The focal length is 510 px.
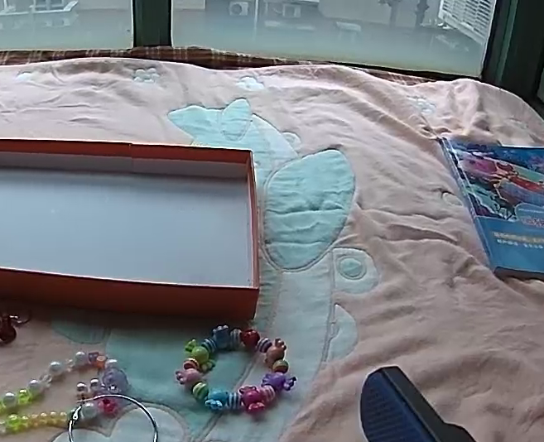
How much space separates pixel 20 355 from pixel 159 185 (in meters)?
0.221

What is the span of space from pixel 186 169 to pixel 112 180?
72mm

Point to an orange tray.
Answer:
(61, 275)

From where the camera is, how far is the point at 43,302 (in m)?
0.326

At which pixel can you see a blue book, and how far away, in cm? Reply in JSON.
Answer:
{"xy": [533, 211], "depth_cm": 48.7}

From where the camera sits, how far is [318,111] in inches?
25.26

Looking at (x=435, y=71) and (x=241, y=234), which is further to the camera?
(x=435, y=71)

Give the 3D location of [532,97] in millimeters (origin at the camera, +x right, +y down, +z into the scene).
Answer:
(487, -213, 824)

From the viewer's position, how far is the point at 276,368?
30.4 centimetres

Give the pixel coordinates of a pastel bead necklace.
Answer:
(12, 401)

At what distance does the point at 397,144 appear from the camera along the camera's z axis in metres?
0.597

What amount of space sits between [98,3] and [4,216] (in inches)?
17.74

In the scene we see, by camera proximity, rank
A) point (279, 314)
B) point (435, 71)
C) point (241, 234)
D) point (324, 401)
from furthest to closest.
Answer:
point (435, 71), point (241, 234), point (279, 314), point (324, 401)

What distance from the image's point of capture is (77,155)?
0.466 metres

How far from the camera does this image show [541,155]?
58.0cm

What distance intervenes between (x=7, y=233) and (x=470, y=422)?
37.8 centimetres

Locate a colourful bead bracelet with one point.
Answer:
(239, 372)

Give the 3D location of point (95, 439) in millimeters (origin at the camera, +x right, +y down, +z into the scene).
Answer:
(-92, 123, 252)

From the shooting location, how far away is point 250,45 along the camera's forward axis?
2.550 ft

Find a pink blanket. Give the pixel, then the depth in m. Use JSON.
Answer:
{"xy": [434, 219], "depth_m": 0.468}

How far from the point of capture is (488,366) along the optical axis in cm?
32.8

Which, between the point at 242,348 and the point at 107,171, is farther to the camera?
the point at 107,171
